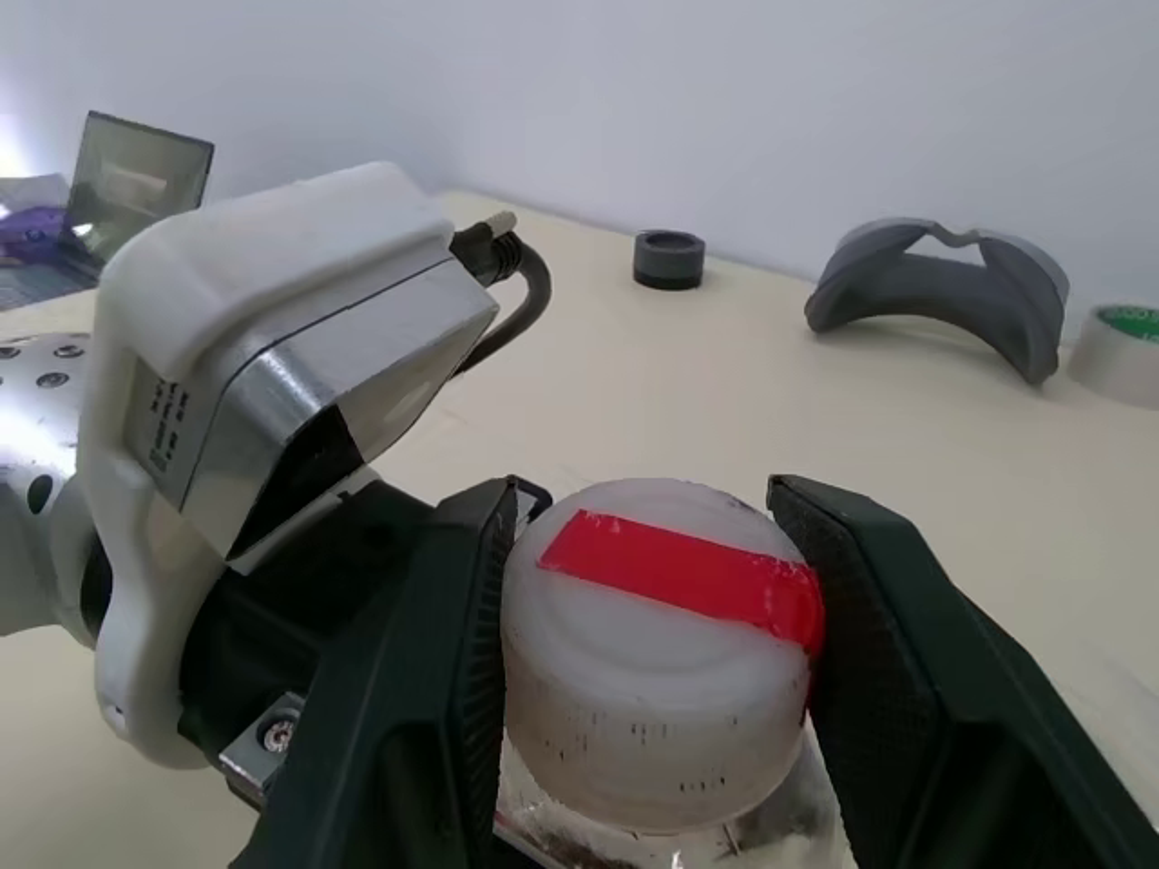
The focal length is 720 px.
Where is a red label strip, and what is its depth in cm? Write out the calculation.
Position in the image: (707, 578)
Opposite edges: (562, 529), (823, 616)
Span in pixels = √((823 - 562)² + (616 - 529)²) = 275 px
Real span ≈ 3.1 cm
Distance = focal length · real span / span in pixels = 720 · 3.1 / 275 = 8.1 cm
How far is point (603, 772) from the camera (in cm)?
7.6
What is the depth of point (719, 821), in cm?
7.9
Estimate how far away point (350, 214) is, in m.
0.094
